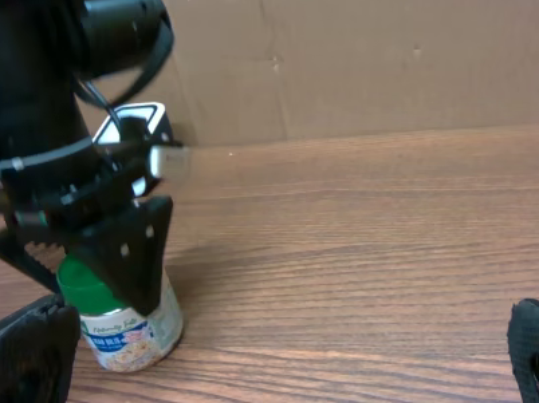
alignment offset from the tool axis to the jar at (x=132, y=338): Left by 12 cm, then down by 16 cm.
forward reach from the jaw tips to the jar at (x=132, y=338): 14 cm.
